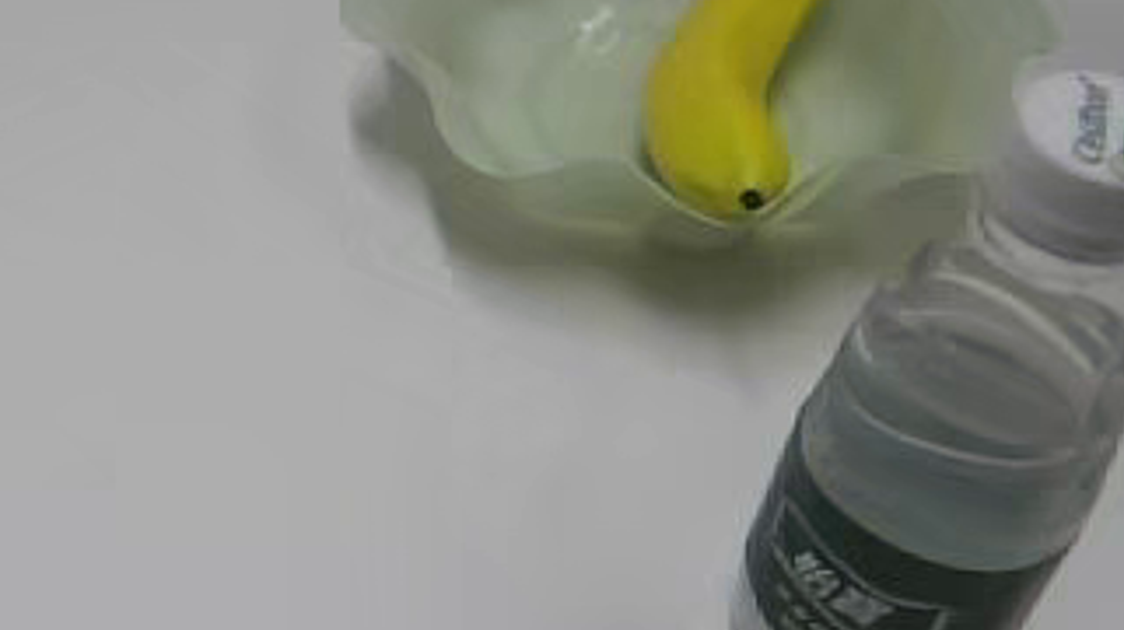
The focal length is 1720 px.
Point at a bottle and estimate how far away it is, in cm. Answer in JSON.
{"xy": [947, 474], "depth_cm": 33.5}
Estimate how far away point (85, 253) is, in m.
0.509
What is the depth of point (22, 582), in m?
0.426
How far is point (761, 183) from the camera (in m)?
0.450
